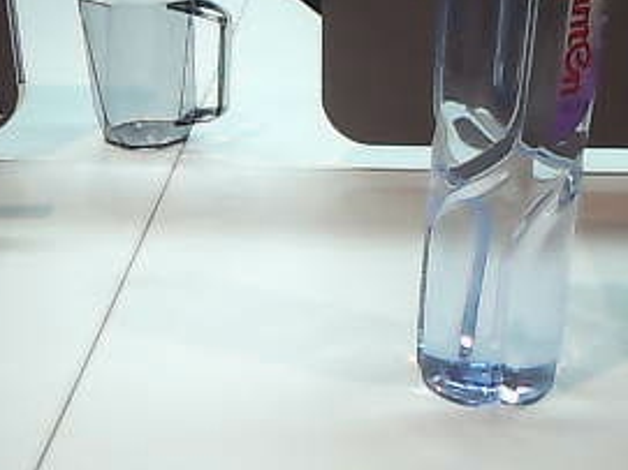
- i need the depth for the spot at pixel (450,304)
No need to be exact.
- The camera is 17 in from the spot at pixel (450,304).
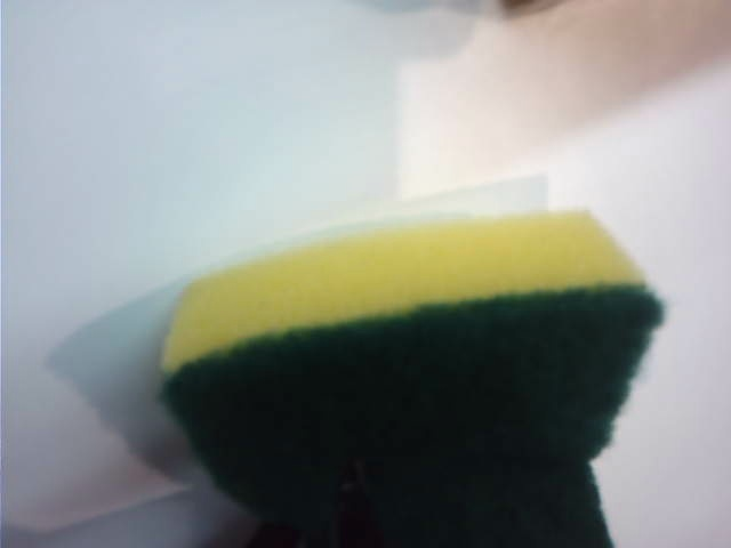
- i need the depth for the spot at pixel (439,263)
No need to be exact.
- The camera is 4 in from the spot at pixel (439,263).
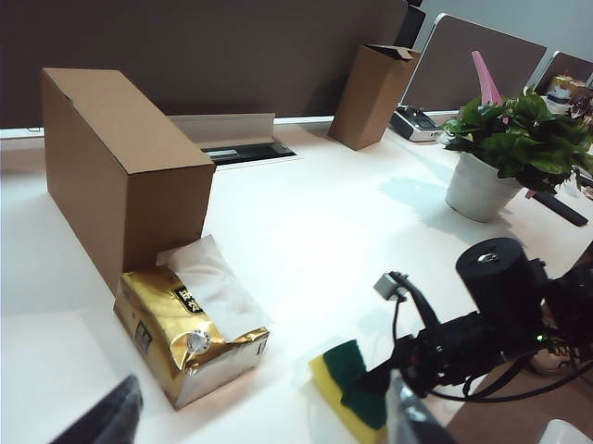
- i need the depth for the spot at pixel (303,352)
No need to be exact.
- The camera is 19 in from the spot at pixel (303,352).
